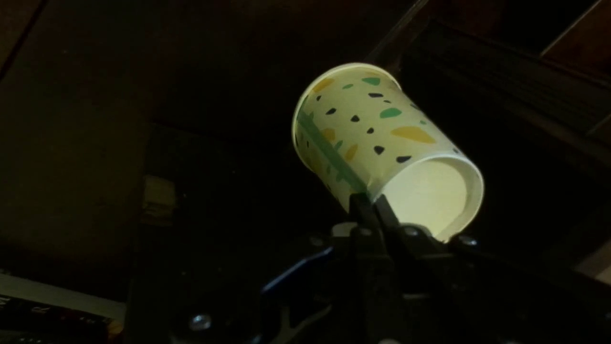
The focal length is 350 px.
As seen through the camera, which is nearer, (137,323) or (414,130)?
(137,323)

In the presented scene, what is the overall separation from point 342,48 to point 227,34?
10.6 centimetres

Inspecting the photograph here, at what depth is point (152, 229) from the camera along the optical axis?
0.202 metres

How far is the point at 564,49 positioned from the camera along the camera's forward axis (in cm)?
23.7

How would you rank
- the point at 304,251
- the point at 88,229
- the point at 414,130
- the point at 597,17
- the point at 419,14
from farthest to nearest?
the point at 88,229
the point at 419,14
the point at 597,17
the point at 414,130
the point at 304,251

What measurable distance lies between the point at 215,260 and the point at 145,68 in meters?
0.178

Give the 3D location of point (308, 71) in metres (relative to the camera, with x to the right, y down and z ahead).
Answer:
(0.001, -0.098, 0.332)

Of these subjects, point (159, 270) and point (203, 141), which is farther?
point (203, 141)

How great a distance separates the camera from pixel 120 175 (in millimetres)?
333

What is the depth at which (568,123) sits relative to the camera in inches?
8.03

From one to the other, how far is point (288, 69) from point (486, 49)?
0.541 ft

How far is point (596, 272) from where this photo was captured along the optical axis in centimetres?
16.0

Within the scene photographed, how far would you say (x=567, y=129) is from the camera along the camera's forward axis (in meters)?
0.204

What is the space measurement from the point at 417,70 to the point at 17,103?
0.334 m

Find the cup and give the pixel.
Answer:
(367, 120)

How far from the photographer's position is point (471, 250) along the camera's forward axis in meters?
0.114

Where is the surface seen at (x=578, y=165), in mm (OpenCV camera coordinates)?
(152, -5, 196)

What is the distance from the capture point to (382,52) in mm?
339
